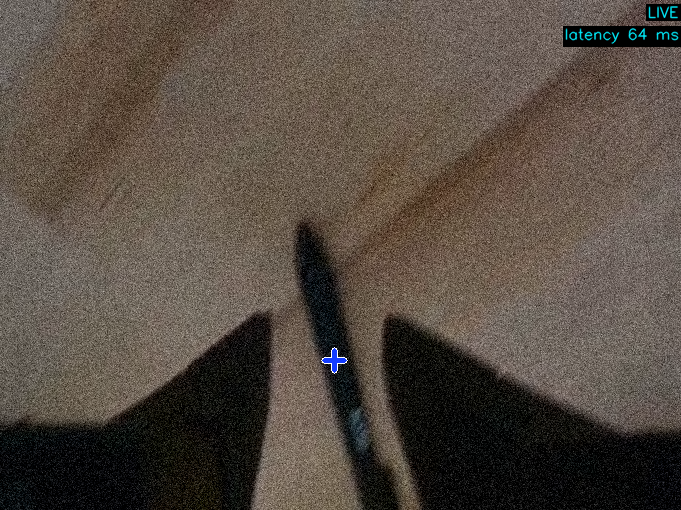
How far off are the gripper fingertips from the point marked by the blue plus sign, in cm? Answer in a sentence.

The Euclidean distance from the gripper fingertips to the point marked by the blue plus sign is 3 centimetres.

